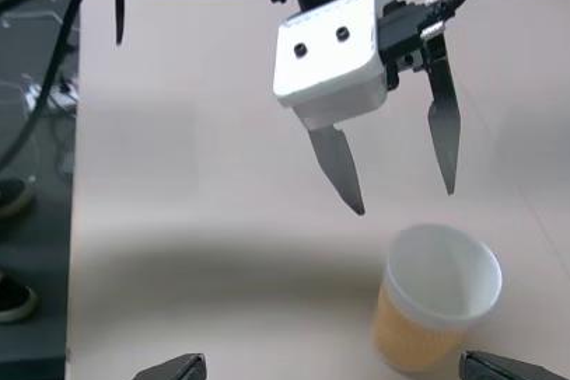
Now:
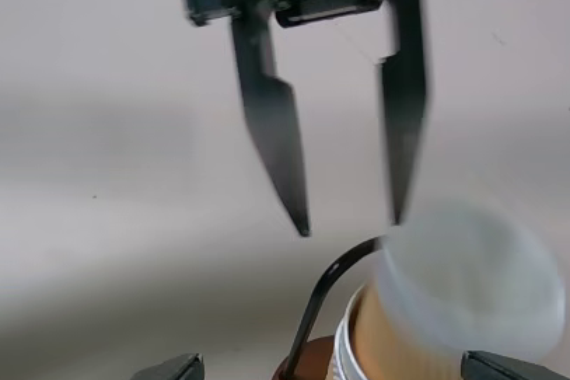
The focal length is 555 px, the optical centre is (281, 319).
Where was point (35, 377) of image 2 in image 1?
out of view
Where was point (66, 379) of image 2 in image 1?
out of view
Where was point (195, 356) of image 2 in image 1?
on the gripper
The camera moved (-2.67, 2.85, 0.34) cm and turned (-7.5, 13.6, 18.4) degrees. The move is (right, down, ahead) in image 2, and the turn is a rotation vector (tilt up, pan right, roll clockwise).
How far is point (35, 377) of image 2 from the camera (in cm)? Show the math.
In image 1: out of view, so can't triangulate
Estimated depth: about 32.1 cm
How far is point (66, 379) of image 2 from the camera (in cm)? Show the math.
In image 1: out of view, so can't triangulate
Estimated depth: about 32.3 cm
